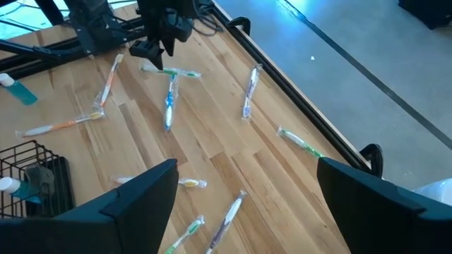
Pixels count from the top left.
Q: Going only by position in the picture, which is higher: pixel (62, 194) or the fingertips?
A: the fingertips
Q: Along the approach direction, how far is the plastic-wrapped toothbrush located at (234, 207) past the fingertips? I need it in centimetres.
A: 28.5
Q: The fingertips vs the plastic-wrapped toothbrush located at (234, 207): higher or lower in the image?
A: higher
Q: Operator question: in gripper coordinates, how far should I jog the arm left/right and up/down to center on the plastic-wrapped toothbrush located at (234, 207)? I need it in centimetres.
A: 0.3 left, then 26.6 down
